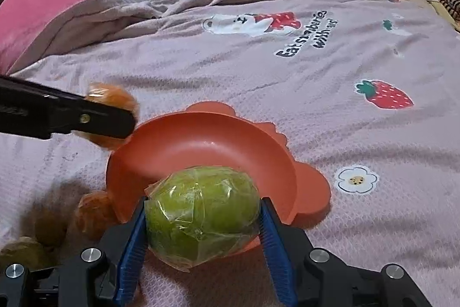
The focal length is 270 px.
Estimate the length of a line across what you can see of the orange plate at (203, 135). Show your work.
Actual span ≈ 15.7 cm
Edges: (108, 160), (309, 165)
Span in the image = √((309 − 108)² + (165 − 160)²) = 201 px
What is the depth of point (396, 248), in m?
0.14
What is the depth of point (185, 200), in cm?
9.8
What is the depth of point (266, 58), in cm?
32.9
